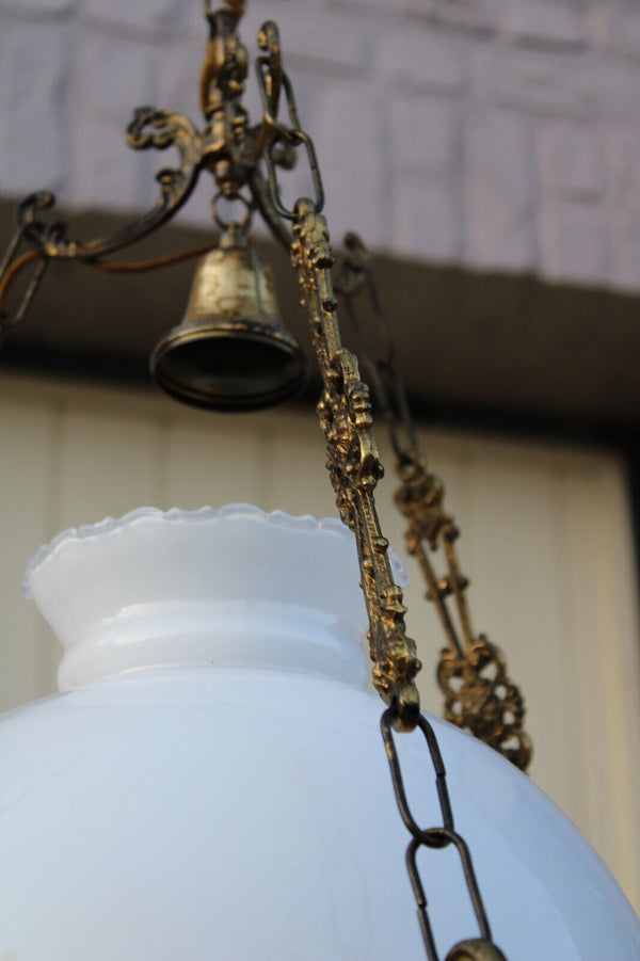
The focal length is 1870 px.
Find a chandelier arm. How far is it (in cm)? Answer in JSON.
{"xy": [149, 220], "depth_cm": 55.1}
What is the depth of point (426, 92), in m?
0.769
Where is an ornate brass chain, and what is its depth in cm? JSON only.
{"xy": [434, 532], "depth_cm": 58.0}
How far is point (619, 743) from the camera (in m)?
0.790
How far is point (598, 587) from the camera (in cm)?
82.0
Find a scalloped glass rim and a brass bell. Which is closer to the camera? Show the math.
Scalloped glass rim: at (198, 516), depth ~ 45.9 cm
Brass bell: at (229, 337), depth ~ 55.5 cm
Comparison: 45.9 < 55.5
Closer to the camera: scalloped glass rim
